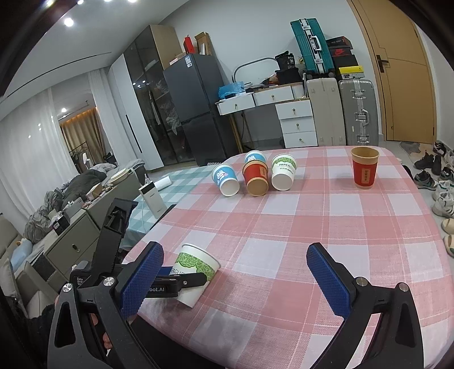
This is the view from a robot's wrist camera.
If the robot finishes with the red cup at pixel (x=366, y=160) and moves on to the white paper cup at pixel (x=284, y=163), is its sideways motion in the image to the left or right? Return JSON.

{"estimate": "left"}

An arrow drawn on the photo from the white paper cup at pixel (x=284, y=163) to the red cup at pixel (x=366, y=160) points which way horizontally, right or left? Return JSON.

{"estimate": "right"}

